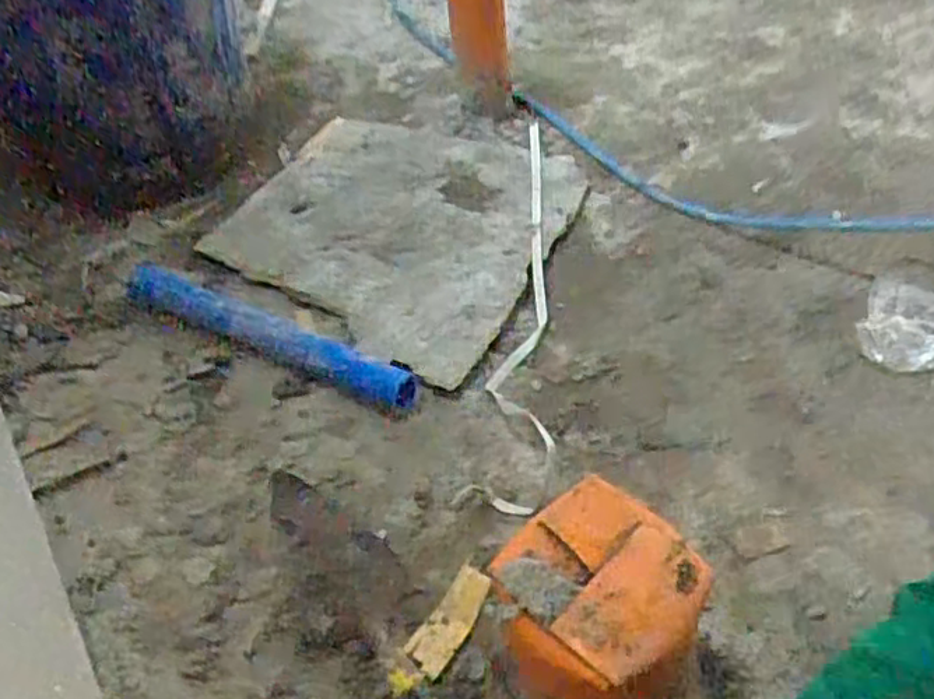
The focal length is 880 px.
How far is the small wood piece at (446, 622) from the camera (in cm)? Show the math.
Edges: (485, 574), (417, 666)
Actual size ≈ 7.7 cm
Size in the image = √((485 − 417)² + (666 − 574)²) = 114 px
Depth = focal length × actual size / size in the image = 880 × 7.7 / 114 = 59.4 cm
